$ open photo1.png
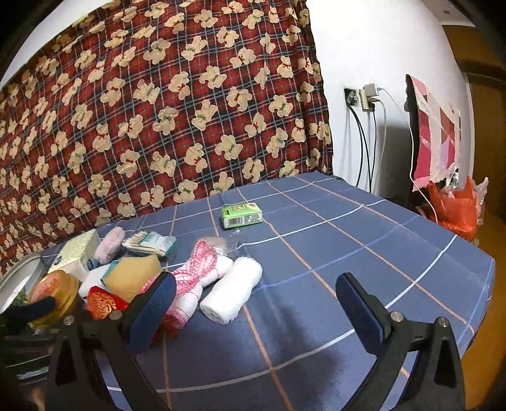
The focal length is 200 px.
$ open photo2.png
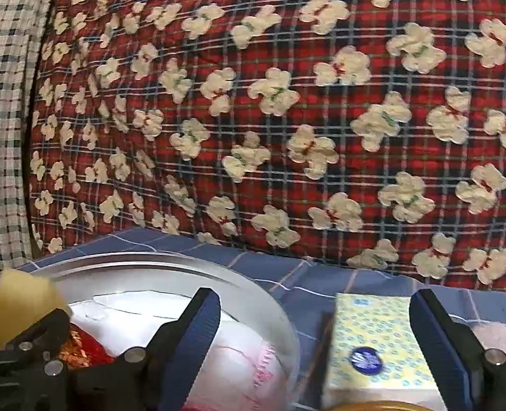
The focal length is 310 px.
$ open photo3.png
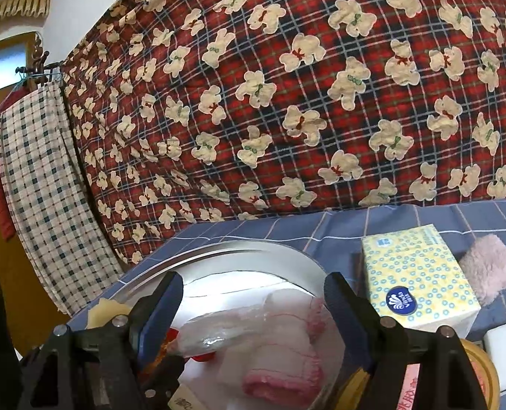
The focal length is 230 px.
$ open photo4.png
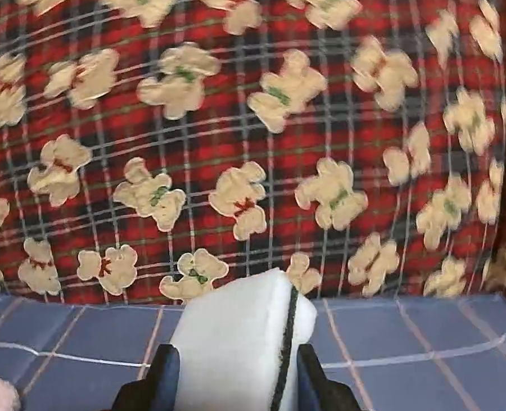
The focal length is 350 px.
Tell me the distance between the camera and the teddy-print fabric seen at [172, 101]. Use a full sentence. The distance from the camera to the teddy-print fabric seen at [172, 101] is 31.4 cm.
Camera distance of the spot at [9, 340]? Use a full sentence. In camera coordinates, the spot at [9, 340] has a depth of 25.8 cm.
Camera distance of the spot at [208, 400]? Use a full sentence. Along the camera's viewing axis, the spot at [208, 400] is 9.7 cm out.
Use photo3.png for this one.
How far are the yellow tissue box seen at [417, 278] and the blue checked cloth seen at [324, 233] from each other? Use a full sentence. From the yellow tissue box seen at [417, 278] to the blue checked cloth seen at [324, 233] it is 21.6 cm.
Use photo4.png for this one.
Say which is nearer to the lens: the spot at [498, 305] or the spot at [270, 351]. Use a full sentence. Of the spot at [270, 351] and the spot at [498, 305], the one nearer the lens is the spot at [270, 351].
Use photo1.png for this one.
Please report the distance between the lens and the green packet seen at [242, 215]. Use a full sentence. The green packet seen at [242, 215] has a depth from the camera of 33.4 cm.
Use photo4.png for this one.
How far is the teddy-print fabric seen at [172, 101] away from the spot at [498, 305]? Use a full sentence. The Euclidean distance from the teddy-print fabric seen at [172, 101] to the spot at [498, 305] measures 45.4 cm.
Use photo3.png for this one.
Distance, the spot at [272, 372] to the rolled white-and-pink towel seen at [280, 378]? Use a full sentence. Measured point to point, the spot at [272, 372] and the rolled white-and-pink towel seen at [280, 378] are 0.7 cm apart.
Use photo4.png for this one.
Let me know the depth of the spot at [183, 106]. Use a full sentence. The distance from the camera to the spot at [183, 106] is 31.8 cm.
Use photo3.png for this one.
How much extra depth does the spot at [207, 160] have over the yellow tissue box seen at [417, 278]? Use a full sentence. Subtracting the depth of the yellow tissue box seen at [417, 278] from that of the spot at [207, 160] gives 32.1 cm.
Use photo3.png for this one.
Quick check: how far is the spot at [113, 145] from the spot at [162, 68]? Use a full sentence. The direct distance between the spot at [113, 145] and the spot at [162, 68] works out to 38.3 cm.
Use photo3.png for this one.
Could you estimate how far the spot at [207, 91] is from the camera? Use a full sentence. Seen from the camera, the spot at [207, 91] lies at a depth of 39.5 cm.
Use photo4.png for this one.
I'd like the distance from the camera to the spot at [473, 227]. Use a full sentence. Seen from the camera, the spot at [473, 227] lies at a depth of 37.5 cm.
